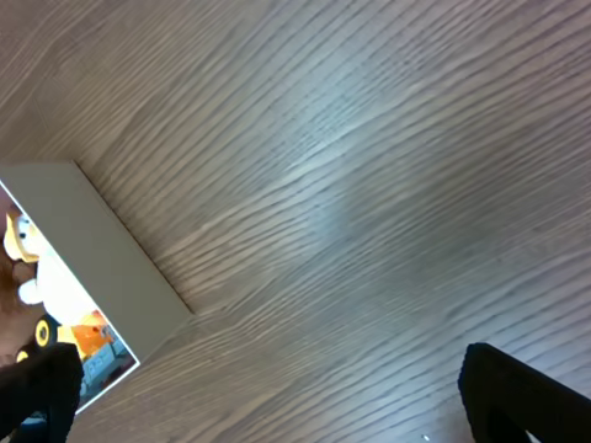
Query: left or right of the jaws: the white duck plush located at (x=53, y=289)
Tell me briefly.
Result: Left, no doubt.
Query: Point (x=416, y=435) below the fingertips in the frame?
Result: Yes.
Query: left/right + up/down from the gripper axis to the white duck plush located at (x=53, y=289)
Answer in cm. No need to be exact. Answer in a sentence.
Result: Move the gripper 18 cm left and 12 cm down.
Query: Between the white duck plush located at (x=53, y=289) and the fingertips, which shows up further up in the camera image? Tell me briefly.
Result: The white duck plush located at (x=53, y=289) is further up in the camera image.
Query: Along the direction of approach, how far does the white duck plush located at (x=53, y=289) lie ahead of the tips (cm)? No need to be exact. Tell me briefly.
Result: 21 cm or so.
